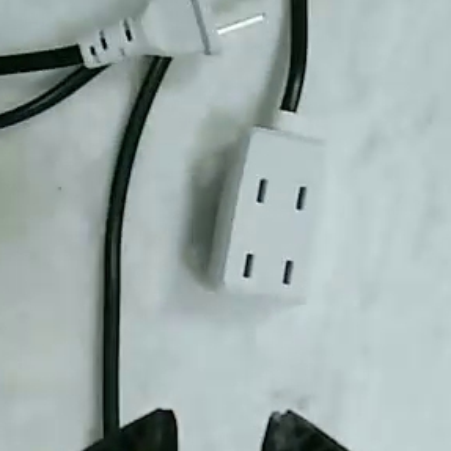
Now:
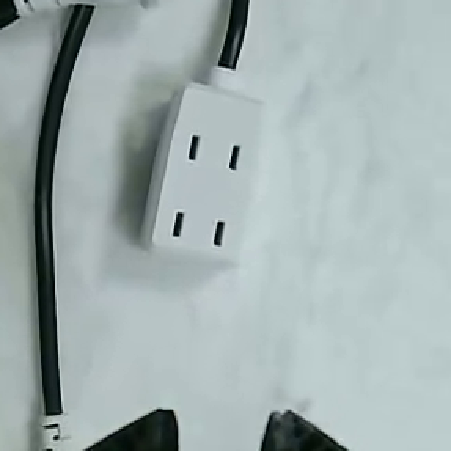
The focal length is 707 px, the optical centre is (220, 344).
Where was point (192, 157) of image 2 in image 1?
[260, 200]
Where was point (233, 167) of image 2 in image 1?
[299, 207]
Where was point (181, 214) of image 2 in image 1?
[251, 255]
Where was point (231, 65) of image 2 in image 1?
[293, 108]
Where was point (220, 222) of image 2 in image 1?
[289, 261]
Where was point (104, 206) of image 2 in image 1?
[171, 241]
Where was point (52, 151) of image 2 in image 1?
[125, 188]
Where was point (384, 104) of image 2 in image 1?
[445, 151]
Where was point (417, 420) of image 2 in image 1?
out of view
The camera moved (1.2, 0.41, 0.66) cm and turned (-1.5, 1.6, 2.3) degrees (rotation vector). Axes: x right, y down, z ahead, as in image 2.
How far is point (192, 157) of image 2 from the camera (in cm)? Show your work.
Same point in image 1: (260, 200)
Lens distortion: small
Corrected for the turn = (260, 200) rotated by (1.5, -1.6, -2.3) degrees = (234, 180)
Shift in x = 234 - 192 = 42 px
Pixels from centre = 234 - 220 = 14 px
Depth = (focal length * move right - pixels from centre * move ahead) / shift = (707 * 1.2 - 14 * 0.66) / 42 = (848.4 - 9.24) / 42 = 839.16 / 42 = 20.0 cm
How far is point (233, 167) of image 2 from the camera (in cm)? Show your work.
Same point in image 1: (299, 207)
Lens distortion: small
Corrected for the turn = (299, 207) rotated by (1.5, -1.6, -2.3) degrees = (274, 185)
Shift in x = 274 - 233 = 41 px
Pixels from centre = 274 - 220 = 54 px
Depth = (focal length * move right - pixels from centre * move ahead) / shift = (707 * 1.2 - 54 * 0.66) / 41 = (848.4 - 35.64) / 41 = 812.76 / 41 = 19.8 cm
